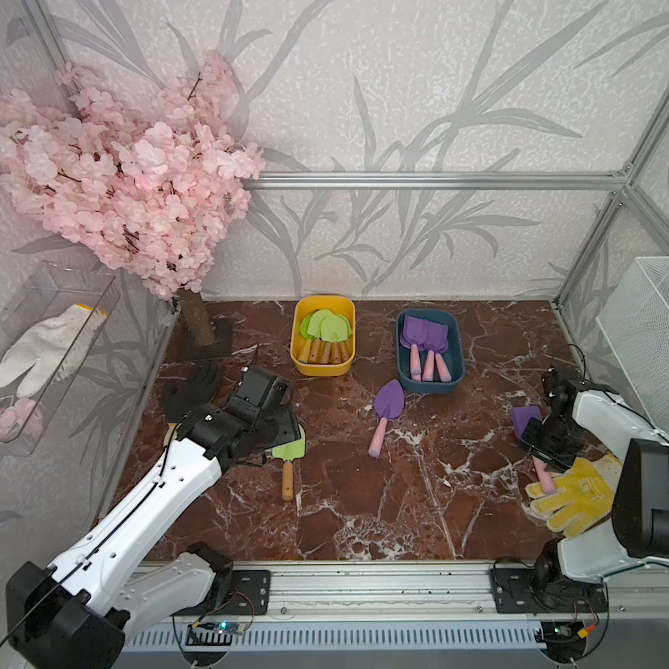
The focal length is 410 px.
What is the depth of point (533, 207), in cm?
105.0
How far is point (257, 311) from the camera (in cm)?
121.2
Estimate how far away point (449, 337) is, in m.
1.12
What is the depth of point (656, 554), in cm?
46.2
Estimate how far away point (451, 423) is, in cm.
97.9
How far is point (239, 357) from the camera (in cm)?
110.1
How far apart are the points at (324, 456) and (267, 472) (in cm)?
12.7
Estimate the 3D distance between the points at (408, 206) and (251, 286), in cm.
52.0
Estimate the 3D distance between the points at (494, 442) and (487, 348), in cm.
27.7
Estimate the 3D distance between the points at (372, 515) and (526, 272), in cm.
82.2
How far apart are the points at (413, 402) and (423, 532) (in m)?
0.30
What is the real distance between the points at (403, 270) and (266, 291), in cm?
42.1
